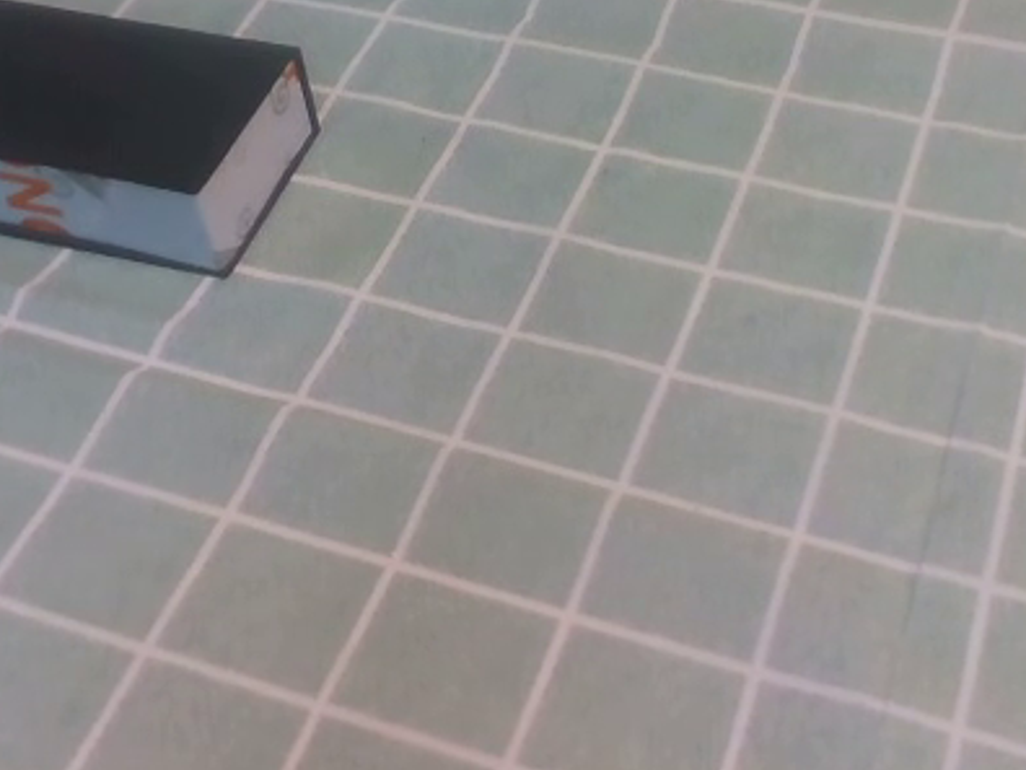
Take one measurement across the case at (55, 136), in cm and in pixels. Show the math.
Actual span ~ 7.4 cm
Edges: (39, 240), (75, 14)
Apparent span = sqrt((75 - 39)**2 + (240 - 14)**2) = 229 px
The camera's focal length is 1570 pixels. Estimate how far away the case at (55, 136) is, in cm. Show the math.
Depth = focal length * actual span / apparent span = 1570 * 7.4 / 229 = 50.7 cm
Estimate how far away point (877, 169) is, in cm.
50.5
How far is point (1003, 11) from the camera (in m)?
0.556
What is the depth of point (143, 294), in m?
0.478
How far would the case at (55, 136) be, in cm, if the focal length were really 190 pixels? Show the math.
Depth = focal length * actual span / apparent span = 190 * 7.4 / 229 = 6.1 cm
